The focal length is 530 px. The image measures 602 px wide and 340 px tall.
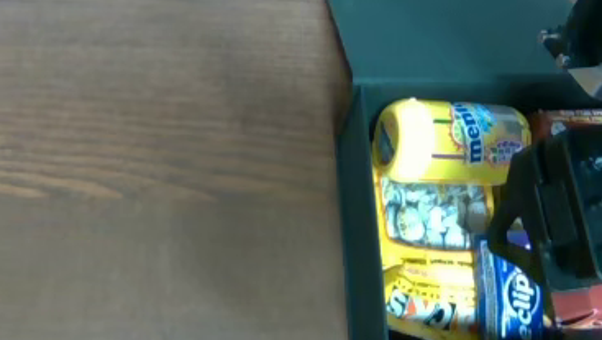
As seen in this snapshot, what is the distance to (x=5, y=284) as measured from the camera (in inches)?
14.37

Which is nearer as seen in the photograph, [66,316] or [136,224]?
[66,316]

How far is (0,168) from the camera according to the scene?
401 mm

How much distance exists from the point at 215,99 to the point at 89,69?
0.113 metres

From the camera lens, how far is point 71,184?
40.3cm

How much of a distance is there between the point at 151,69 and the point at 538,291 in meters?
0.337

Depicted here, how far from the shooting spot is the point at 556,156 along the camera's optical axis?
0.241m

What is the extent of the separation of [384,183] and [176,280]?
0.546 ft

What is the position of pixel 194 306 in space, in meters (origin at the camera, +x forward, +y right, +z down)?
(0.376, -0.078, 0.099)

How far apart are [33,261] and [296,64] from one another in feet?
0.880

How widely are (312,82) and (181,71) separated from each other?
4.40 inches

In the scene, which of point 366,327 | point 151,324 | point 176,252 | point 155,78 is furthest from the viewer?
point 155,78

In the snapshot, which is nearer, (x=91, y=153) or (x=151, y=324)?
(x=151, y=324)

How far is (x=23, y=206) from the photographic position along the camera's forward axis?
1.282 feet

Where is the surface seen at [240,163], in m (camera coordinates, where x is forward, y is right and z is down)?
(0.426, -0.049, -0.005)

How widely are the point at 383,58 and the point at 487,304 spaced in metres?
0.180

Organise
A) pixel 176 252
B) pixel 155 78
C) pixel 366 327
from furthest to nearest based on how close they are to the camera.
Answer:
1. pixel 155 78
2. pixel 176 252
3. pixel 366 327

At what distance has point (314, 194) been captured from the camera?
42.2cm

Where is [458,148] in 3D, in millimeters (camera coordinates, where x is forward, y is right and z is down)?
(364, 100, -13)

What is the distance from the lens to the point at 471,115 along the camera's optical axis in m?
0.372

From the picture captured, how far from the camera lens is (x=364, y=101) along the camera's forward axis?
369 millimetres

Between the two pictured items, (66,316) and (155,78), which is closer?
(66,316)

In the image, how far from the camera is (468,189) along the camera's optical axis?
40.1 cm
